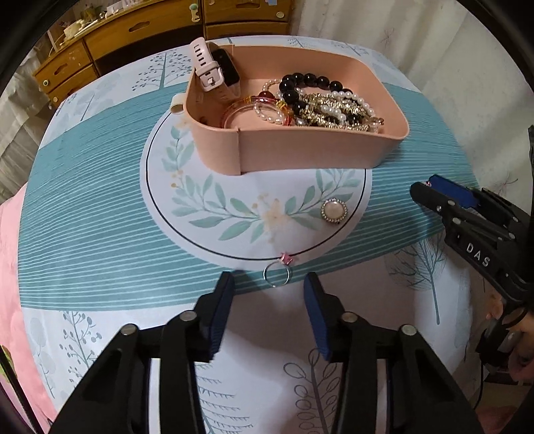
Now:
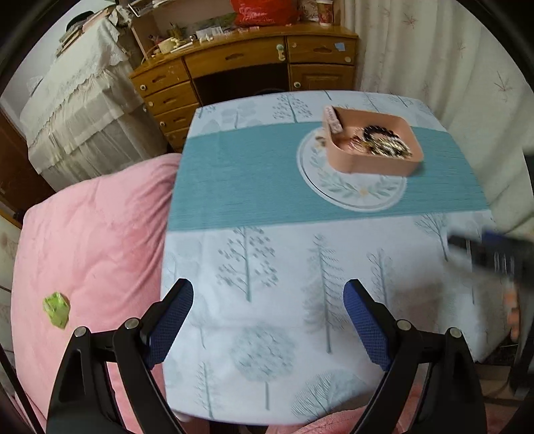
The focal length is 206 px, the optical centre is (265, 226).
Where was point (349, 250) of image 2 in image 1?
[241, 362]
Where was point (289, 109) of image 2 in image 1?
[160, 70]
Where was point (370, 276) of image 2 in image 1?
[290, 399]
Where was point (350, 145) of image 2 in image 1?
[252, 112]
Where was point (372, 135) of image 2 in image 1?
[299, 89]
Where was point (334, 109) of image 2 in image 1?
[216, 46]
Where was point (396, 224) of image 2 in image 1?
[352, 285]
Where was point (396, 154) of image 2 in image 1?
[350, 121]
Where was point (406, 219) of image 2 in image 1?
[372, 268]
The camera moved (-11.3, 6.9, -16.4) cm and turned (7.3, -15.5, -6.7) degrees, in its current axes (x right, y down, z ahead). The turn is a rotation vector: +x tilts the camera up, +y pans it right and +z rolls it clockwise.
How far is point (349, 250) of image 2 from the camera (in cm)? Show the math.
In image 1: (241, 362)
Lens distortion: too large to triangulate
Depth ≈ 26.5 cm
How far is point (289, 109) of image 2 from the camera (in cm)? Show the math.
In image 1: (160, 70)
Lens distortion: too large to triangulate
Depth ≈ 40.9 cm
